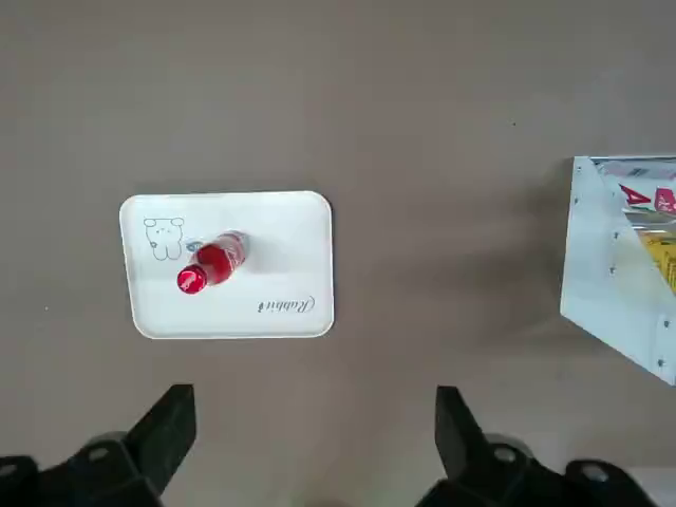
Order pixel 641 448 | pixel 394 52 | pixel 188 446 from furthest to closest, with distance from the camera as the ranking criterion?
pixel 641 448, pixel 394 52, pixel 188 446

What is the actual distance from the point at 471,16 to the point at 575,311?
0.436 metres

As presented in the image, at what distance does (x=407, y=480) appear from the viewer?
696 millimetres

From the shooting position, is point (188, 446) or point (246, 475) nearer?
point (188, 446)

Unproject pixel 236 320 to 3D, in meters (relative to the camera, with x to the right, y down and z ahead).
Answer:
(-0.160, 0.095, 0.634)

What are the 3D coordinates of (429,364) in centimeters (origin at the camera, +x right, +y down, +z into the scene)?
(14.2, 16.8, 65.0)

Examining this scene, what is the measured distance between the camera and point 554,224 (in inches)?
23.69

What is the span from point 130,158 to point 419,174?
41.5 centimetres

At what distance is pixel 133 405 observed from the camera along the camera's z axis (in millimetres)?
668

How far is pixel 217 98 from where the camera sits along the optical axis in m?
0.565

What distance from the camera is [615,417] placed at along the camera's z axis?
668 mm

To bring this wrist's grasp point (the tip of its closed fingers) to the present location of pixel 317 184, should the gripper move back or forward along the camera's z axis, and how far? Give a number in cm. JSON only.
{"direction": "forward", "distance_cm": 43.4}

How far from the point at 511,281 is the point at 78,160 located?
661 mm

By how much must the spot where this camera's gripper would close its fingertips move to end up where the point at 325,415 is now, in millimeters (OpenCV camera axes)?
(-15, 206, 514)

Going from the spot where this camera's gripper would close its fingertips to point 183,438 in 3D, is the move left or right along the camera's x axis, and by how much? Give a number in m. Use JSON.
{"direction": "left", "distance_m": 0.043}

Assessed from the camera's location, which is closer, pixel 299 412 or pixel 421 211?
pixel 421 211

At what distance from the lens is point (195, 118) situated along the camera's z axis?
571mm

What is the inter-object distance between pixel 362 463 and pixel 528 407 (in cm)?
29.0

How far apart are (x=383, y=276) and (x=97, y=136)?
458mm

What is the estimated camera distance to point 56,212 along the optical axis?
0.600 meters

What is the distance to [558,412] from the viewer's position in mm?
667

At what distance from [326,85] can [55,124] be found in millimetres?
387

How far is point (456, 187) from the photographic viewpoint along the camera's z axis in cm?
59.1

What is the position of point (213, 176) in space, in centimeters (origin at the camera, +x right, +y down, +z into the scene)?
(-18.1, -11.9, 58.8)

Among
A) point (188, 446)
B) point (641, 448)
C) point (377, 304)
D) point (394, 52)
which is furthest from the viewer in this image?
point (641, 448)

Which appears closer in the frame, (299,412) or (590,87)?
(590,87)

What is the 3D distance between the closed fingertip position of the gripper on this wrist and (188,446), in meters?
0.048
